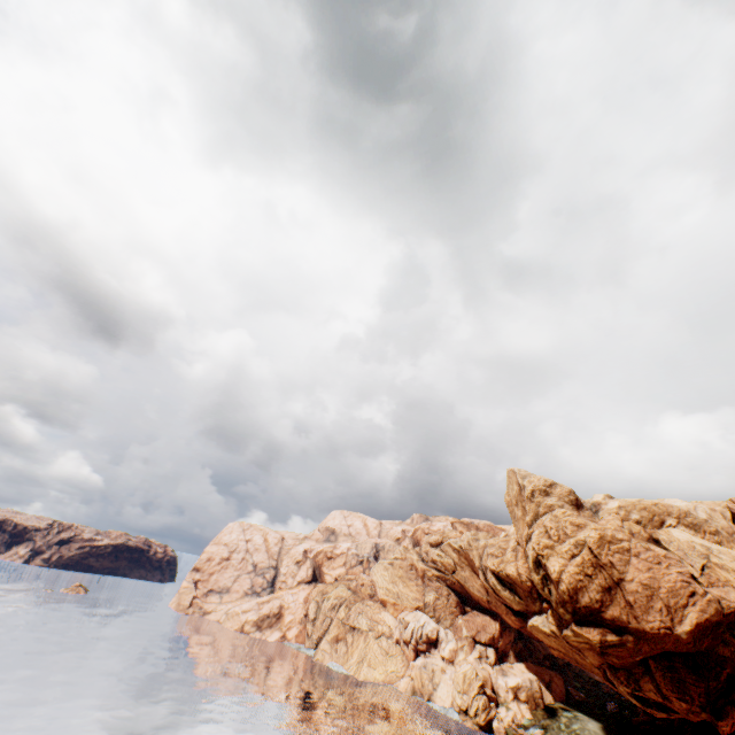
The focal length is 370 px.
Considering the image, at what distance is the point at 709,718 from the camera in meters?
52.0

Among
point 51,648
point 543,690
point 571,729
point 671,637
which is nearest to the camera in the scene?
point 671,637

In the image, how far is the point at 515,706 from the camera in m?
68.8

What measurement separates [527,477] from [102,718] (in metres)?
72.3

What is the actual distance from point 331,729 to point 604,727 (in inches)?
2001

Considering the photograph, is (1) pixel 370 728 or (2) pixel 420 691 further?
(2) pixel 420 691

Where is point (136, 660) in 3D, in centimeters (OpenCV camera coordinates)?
(-3997, 5068, 6347)

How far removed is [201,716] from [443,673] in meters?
49.5

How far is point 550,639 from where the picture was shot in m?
70.2

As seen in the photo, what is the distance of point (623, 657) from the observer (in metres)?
51.5

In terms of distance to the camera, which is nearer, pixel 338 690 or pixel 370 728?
pixel 370 728

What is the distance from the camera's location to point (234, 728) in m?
47.7

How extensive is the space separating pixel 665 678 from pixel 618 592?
46.4 feet

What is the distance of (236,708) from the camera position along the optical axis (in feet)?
176

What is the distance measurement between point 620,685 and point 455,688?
2955cm

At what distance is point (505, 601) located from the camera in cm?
7681

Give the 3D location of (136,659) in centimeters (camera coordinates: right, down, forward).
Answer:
(-4028, 5088, 6397)

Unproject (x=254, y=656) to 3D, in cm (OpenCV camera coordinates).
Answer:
(-2461, 6283, 7994)

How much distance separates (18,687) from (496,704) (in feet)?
252

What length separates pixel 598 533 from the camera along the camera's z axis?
53969 mm

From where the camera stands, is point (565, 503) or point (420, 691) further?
point (420, 691)

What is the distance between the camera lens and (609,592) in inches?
2013

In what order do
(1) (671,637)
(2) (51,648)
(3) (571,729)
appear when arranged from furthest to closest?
1. (3) (571,729)
2. (2) (51,648)
3. (1) (671,637)
